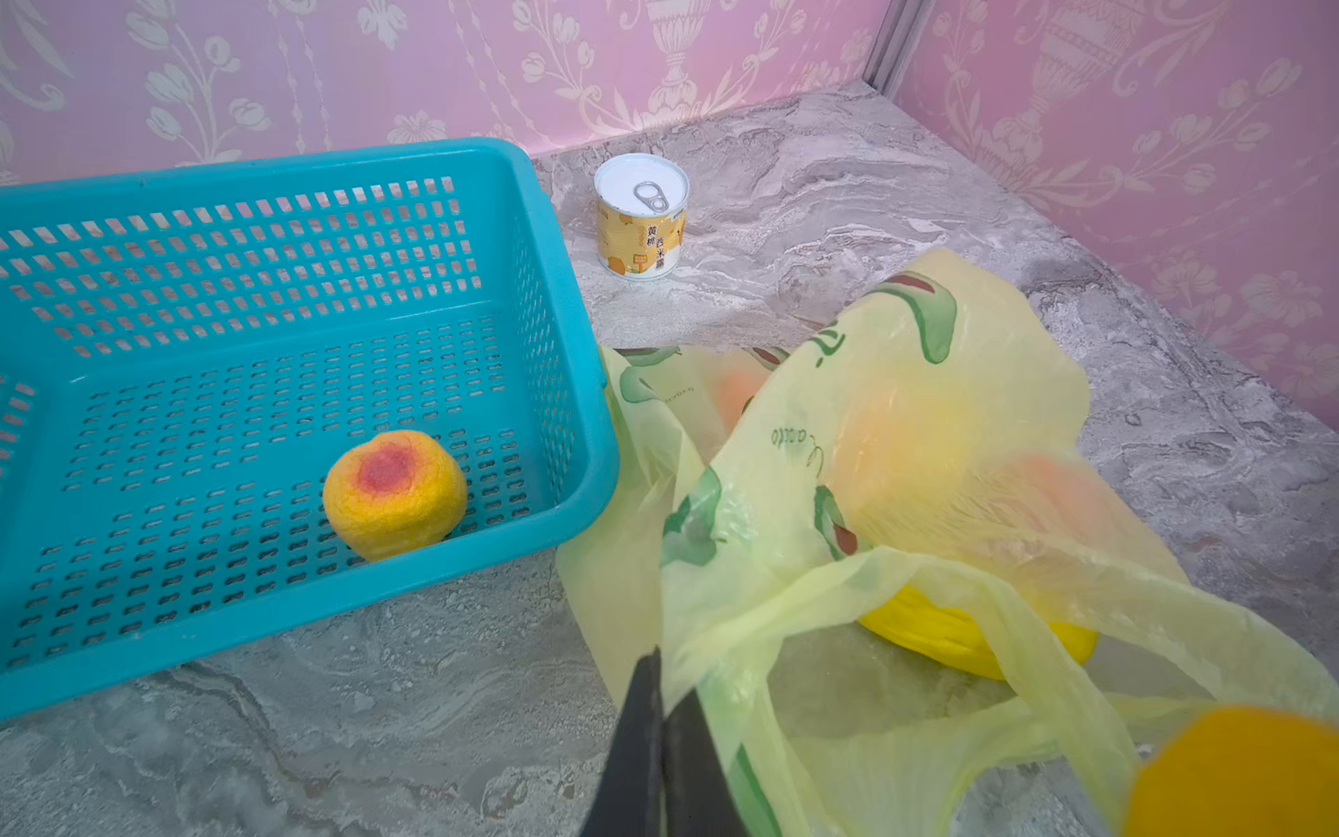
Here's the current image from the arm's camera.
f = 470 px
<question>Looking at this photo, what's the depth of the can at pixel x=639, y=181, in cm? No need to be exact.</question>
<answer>~37 cm</answer>
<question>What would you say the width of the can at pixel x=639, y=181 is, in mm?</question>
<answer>~68 mm</answer>
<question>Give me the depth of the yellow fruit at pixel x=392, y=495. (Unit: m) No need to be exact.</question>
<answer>~0.23 m</answer>
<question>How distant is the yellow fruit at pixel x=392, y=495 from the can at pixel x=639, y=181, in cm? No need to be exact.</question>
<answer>~28 cm</answer>
